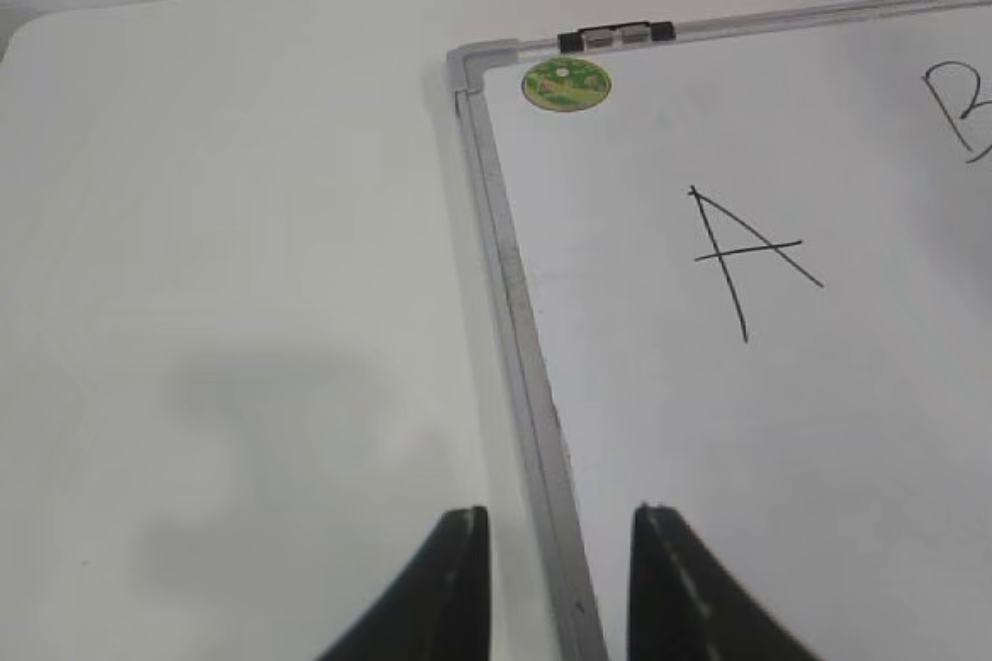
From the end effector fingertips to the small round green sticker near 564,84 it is 44.5 centimetres.
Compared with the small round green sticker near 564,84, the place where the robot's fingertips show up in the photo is lower.
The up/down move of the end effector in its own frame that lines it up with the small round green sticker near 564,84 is 4.2 centimetres up.
